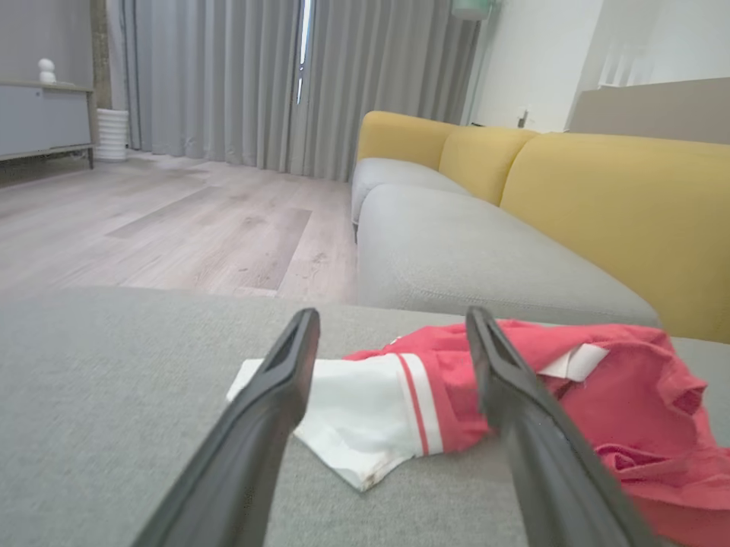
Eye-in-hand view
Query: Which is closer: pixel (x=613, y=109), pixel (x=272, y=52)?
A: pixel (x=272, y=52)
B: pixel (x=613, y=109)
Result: B: pixel (x=613, y=109)
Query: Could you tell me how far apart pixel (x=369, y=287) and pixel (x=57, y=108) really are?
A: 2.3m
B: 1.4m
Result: A: 2.3m
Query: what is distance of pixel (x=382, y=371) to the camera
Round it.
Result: 0.2m
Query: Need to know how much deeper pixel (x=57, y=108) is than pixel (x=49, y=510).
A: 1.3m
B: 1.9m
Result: B: 1.9m
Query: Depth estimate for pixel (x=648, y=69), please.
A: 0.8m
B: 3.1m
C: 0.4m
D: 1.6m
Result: D: 1.6m
